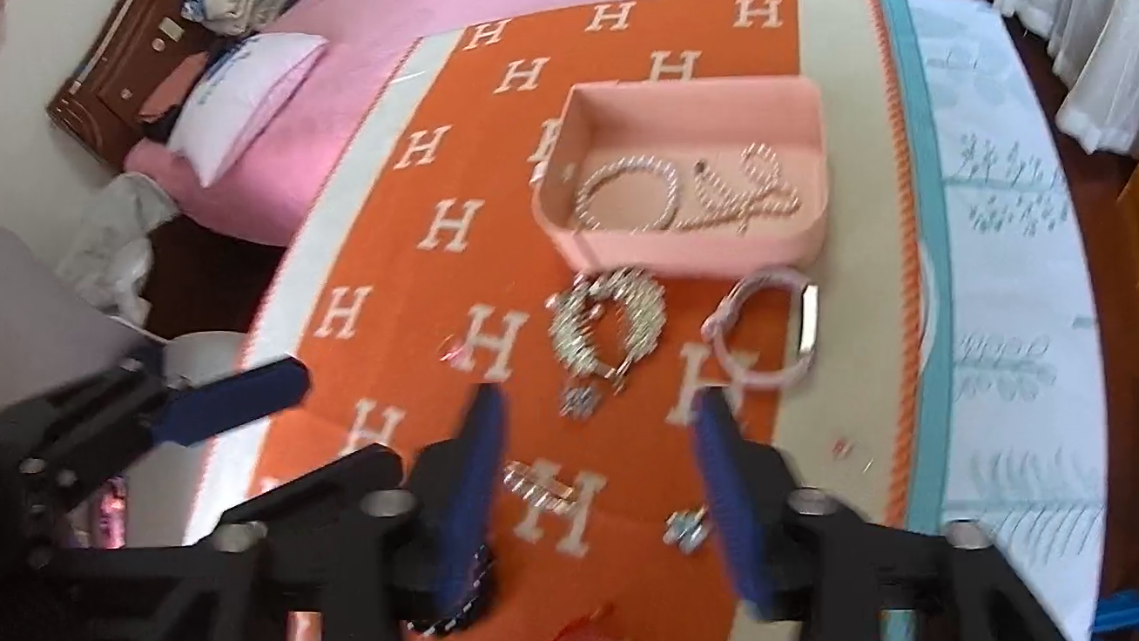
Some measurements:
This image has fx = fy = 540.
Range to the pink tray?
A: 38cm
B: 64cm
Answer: A
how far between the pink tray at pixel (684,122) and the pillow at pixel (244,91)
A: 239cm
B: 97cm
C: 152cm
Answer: B
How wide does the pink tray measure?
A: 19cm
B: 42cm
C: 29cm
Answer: A
